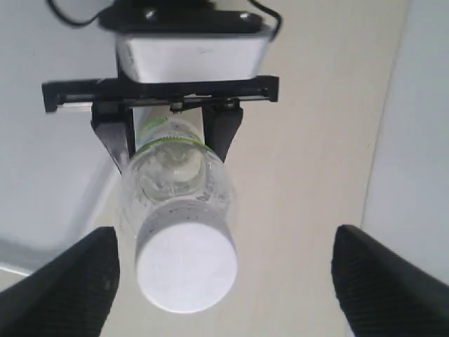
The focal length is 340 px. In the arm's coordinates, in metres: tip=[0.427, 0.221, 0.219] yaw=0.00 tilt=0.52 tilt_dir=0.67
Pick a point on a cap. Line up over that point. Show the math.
Cap: at (186, 267)
Spot straight below the gripper: (210, 239)
Offset right in the picture ≈ -0.008 m
Offset up in the picture ≈ -0.011 m
Picture right, in the arm's axes = (cos(yaw), sin(yaw)) = (cos(0.00), sin(0.00)) = (1.000, 0.000)
Picture up, in the arm's axes = (-sin(yaw), cos(yaw)) = (0.000, 1.000)
Move = offset right × picture right + offset up × picture up = -0.008 × (1.000, 0.000) + (-0.011) × (0.000, 1.000) = (-0.008, -0.011) m
New position = tip + move = (0.427, 0.221) + (-0.008, -0.011) = (0.419, 0.210) m
Distance to move = √((-0.008)² + (-0.011)²) = 0.014 m
Already lined up (within 0.02 m)? 0.014 < 0.02, so yes
